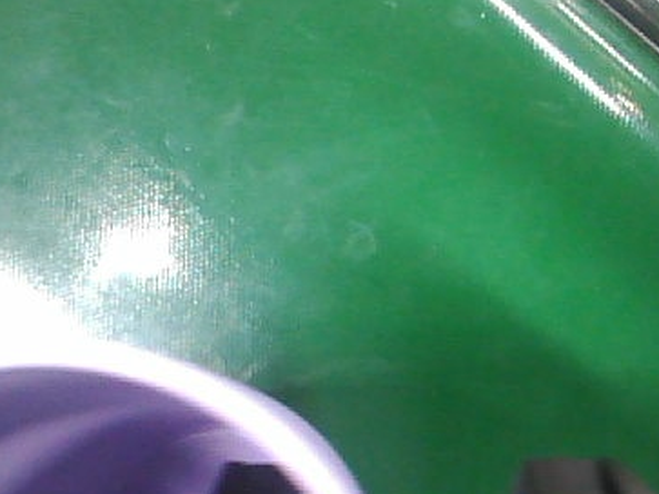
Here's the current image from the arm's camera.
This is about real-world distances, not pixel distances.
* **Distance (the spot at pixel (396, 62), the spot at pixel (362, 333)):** 5.7 cm
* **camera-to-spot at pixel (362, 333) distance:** 18.5 cm
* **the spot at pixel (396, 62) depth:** 18.9 cm
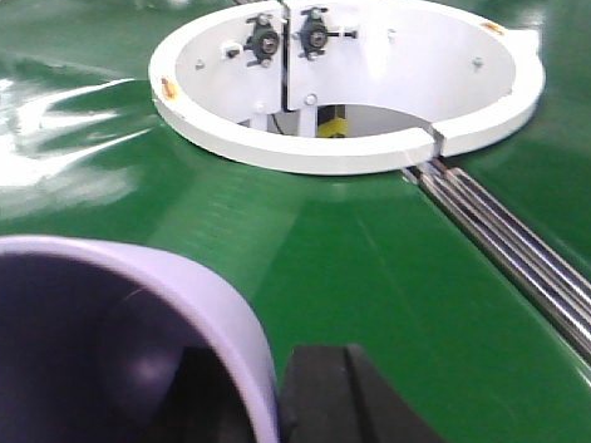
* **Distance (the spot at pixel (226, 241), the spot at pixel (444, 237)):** 25.5 cm
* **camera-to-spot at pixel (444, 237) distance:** 73.2 cm
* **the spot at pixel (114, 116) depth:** 93.6 cm
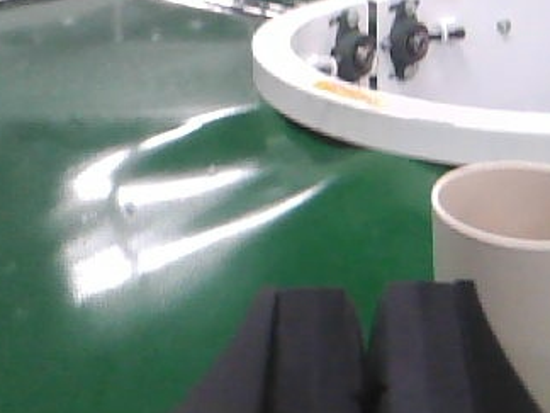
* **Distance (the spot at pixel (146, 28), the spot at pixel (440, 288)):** 99.2 cm
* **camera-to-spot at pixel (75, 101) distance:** 79.7 cm
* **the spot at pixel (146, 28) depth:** 105.9 cm
